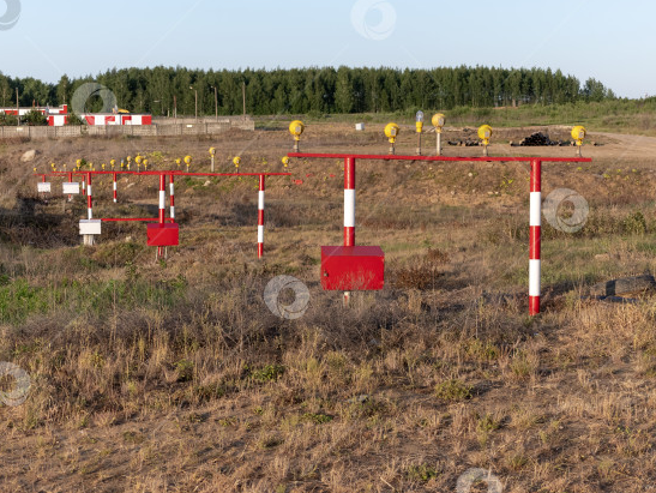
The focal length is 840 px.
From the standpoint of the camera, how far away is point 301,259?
1521 cm

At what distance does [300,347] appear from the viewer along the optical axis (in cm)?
647

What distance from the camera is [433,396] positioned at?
5620mm

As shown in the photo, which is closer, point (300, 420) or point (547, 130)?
point (300, 420)

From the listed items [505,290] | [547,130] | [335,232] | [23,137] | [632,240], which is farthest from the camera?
[23,137]

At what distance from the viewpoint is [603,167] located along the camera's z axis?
32405 millimetres

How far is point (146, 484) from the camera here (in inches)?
162

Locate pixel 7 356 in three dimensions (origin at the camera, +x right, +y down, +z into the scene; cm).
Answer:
(-234, 80, 623)

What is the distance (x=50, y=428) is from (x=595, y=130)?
176 ft

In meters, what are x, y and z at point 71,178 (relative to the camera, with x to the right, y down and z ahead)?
(-6.81, -1.82, 22.42)

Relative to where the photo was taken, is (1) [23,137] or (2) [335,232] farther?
(1) [23,137]

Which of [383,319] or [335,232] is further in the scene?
[335,232]

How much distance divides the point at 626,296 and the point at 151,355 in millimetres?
4945

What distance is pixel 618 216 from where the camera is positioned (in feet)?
63.7

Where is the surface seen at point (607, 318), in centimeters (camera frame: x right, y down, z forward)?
(246, 63, 730)

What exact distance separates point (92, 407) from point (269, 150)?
123 feet

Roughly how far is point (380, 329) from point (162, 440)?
8.54 ft

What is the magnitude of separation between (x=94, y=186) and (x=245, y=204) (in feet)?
32.5

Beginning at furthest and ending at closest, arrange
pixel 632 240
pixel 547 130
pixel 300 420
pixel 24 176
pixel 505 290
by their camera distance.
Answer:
pixel 547 130
pixel 24 176
pixel 632 240
pixel 505 290
pixel 300 420

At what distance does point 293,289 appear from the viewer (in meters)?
8.39

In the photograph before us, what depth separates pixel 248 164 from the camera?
39.1 meters

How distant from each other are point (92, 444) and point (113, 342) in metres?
1.71

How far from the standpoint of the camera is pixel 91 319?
690 cm
